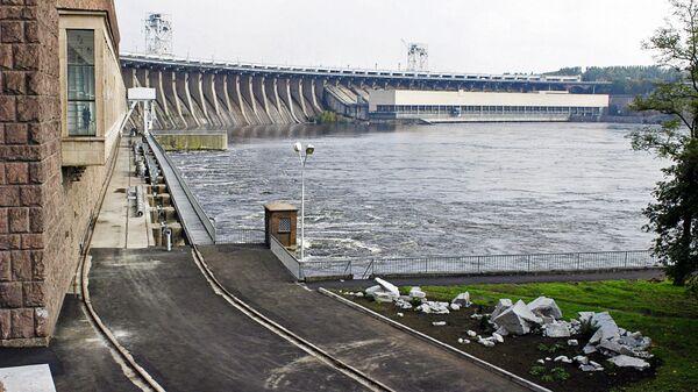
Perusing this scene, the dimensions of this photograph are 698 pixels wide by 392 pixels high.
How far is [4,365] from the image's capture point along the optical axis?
20.6 metres

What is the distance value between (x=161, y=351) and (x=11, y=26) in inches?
383

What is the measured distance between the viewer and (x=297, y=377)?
67.2ft

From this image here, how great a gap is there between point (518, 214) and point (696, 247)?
137 ft

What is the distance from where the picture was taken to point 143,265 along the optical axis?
3253 cm

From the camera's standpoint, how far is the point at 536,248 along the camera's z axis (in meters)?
53.4

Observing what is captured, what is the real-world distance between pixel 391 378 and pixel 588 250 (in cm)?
3496

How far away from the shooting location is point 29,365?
67.6ft

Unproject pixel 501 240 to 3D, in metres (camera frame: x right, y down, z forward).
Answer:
(10.77, 3.11, 56.19)

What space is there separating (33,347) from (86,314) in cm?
328

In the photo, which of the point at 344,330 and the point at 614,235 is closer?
the point at 344,330

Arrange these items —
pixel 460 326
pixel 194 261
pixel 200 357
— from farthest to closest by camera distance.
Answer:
pixel 194 261 → pixel 460 326 → pixel 200 357

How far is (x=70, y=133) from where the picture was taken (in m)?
27.6

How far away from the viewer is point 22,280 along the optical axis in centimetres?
2209

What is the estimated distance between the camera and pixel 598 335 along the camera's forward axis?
23.3 m

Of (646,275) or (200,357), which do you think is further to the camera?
(646,275)

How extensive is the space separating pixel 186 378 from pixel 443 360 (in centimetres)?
710

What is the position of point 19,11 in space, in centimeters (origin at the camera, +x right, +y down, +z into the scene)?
(-888, -498, 2148)

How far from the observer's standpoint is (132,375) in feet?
66.3

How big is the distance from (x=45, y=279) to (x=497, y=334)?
13.4m

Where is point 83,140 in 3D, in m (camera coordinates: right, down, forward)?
(-9.15, -1.92, 27.47)

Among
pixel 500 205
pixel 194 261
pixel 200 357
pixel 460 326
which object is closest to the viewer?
pixel 200 357
